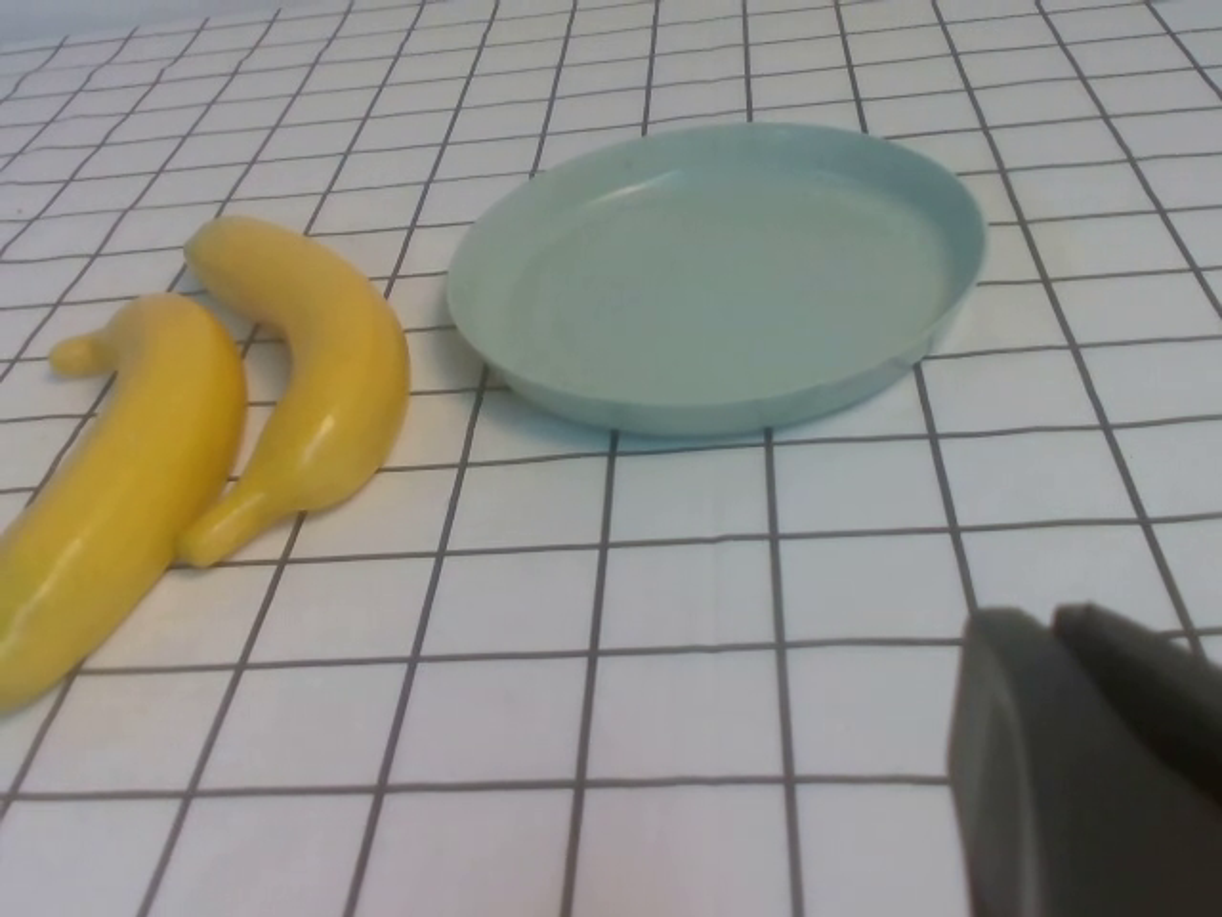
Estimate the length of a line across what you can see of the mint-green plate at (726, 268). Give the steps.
Physical size ≈ 19.9 cm
Opposite edges: (450, 311), (983, 252)
Size in pixels = sqrt((983 - 450)^2 + (311 - 252)^2) = 536 px
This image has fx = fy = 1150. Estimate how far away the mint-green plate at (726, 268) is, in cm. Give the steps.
Depth = focal length * physical size / size in pixels = 1150 * 19.9 / 536 = 42.7 cm
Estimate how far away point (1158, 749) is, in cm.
8.8
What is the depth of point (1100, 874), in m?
0.07
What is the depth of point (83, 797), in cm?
31.2
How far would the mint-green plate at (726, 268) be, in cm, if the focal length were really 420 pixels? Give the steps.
Depth = focal length * physical size / size in pixels = 420 * 19.9 / 536 = 15.6 cm
